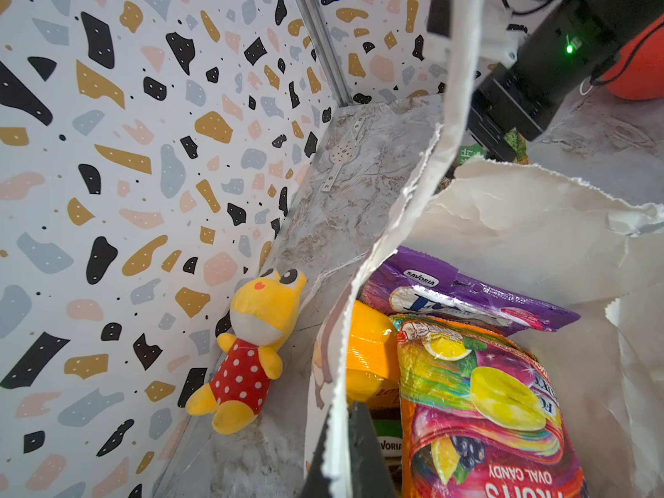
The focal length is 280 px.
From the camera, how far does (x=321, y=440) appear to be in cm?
7.3

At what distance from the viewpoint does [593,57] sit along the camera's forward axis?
0.198m

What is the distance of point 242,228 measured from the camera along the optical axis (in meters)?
0.510

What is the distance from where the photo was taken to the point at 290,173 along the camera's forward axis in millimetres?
601

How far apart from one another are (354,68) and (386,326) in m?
0.647

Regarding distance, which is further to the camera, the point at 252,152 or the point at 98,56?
the point at 252,152

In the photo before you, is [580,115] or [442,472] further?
[580,115]

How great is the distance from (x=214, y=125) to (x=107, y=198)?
180 mm

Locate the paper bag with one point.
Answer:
(519, 224)

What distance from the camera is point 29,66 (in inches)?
11.47

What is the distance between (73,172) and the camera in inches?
12.63

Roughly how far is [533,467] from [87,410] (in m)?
0.449

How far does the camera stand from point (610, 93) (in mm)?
402

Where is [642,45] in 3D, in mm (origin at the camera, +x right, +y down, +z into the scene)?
(379, -232, 324)

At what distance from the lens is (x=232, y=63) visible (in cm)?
46.9

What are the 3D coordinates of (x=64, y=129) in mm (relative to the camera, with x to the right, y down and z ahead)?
(-273, -114, 313)

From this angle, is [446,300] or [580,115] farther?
[580,115]

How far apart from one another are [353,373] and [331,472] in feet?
0.401
